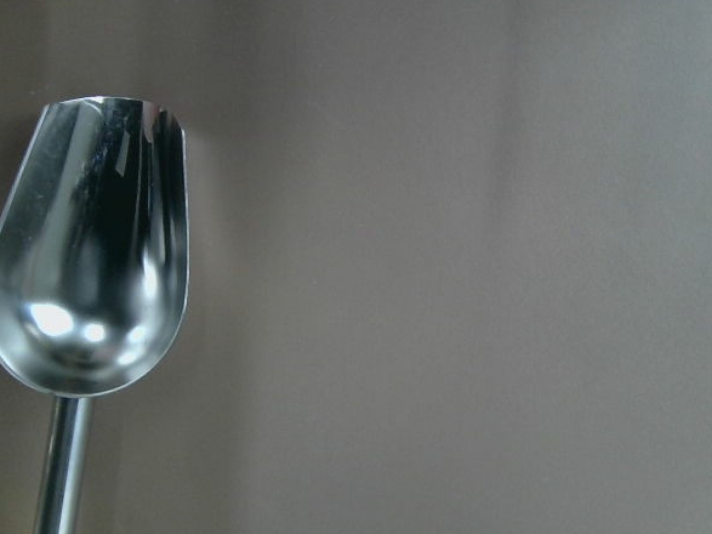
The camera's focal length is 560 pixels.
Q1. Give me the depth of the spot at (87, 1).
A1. 28.5 centimeters.

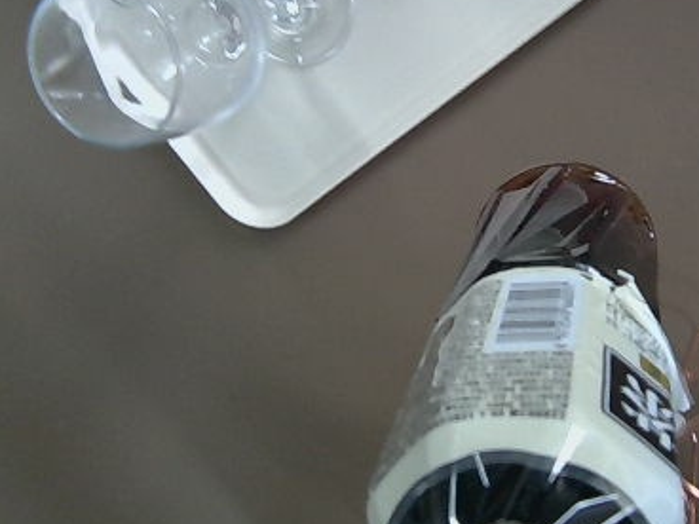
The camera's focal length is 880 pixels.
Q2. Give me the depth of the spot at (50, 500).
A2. 72.0 centimeters.

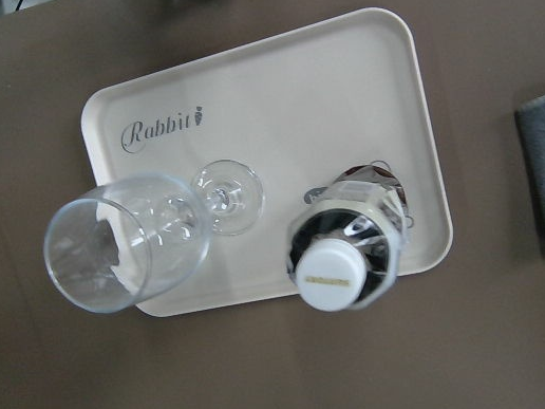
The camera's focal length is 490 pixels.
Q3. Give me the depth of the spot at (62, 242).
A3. 26.4 centimeters.

